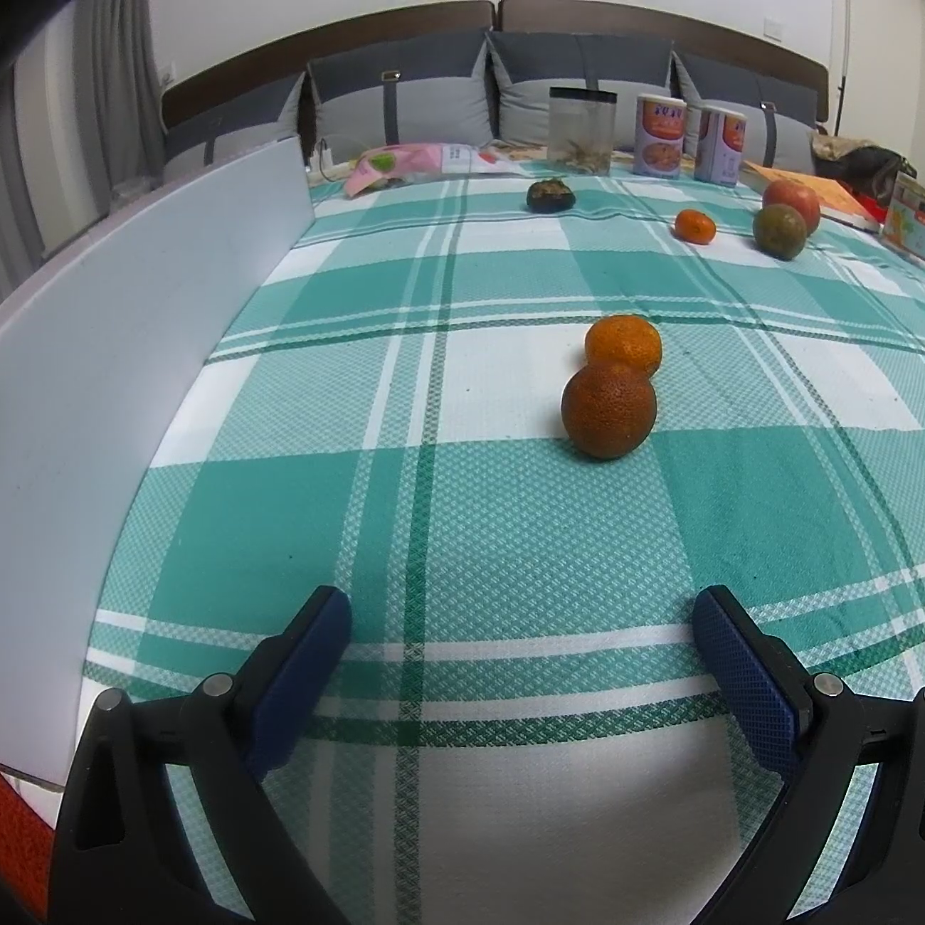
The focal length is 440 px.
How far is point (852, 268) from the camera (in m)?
0.298
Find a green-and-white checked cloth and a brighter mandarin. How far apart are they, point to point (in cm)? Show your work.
Green-and-white checked cloth: pixel (453, 513), depth ≈ 13.3 cm
Brighter mandarin: pixel (624, 344), depth ≈ 15.8 cm
Difference in the image plane ≈ 8.5 cm
Depth difference = 15.8 - 13.3 = 2.5 cm
Total distance = √(difference in the image plane² + depth difference²) = √(8.5² + 2.5²) = 8.9 cm
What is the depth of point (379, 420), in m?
0.162
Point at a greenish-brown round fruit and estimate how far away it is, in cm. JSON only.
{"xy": [778, 232], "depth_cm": 26.8}
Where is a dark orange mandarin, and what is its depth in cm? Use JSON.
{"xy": [608, 411], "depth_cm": 13.0}
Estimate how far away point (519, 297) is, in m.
0.222
